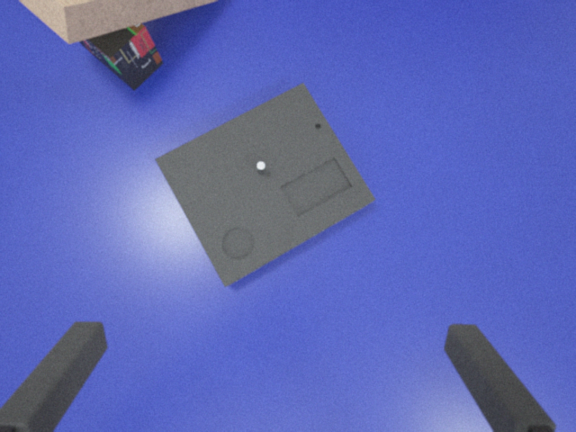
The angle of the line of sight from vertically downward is 9°.
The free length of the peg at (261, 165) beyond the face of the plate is 0.018 m.
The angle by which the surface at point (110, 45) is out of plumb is 90°.
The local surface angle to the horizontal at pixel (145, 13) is 90°.
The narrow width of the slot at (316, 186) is 0.032 m.
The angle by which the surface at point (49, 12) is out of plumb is 29°.
